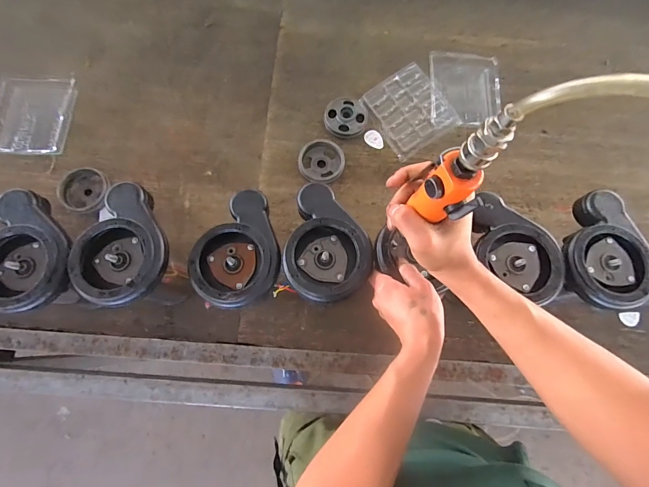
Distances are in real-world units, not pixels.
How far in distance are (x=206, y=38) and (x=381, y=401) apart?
0.849m

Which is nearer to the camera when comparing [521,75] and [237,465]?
[521,75]

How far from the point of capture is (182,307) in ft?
1.936

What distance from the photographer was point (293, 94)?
748mm

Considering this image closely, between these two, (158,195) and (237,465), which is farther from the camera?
(237,465)

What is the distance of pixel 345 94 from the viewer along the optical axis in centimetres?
73.8

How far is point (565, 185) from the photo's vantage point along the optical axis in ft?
2.298

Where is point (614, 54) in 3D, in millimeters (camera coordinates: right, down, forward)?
(692, -451, 797)

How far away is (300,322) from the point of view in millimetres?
605

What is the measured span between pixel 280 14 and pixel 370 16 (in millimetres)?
219

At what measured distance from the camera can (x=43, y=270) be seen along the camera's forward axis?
45.0 cm

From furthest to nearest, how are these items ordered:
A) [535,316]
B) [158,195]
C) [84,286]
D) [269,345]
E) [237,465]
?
[237,465], [158,195], [269,345], [84,286], [535,316]

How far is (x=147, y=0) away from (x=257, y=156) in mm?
524

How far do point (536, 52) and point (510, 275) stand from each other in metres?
0.687

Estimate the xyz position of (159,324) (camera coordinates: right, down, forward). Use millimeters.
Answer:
(-302, 148, 611)

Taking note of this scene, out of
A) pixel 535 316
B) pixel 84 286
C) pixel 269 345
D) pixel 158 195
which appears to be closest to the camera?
pixel 535 316

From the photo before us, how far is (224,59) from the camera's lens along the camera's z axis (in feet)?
2.520

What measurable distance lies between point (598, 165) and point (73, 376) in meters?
1.085

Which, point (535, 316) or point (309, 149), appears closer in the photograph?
point (535, 316)

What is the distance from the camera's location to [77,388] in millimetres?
555

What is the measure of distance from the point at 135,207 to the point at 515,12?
1.006 metres

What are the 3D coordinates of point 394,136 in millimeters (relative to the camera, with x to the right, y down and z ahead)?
(143, -220, 685)

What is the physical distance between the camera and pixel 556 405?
0.314 meters
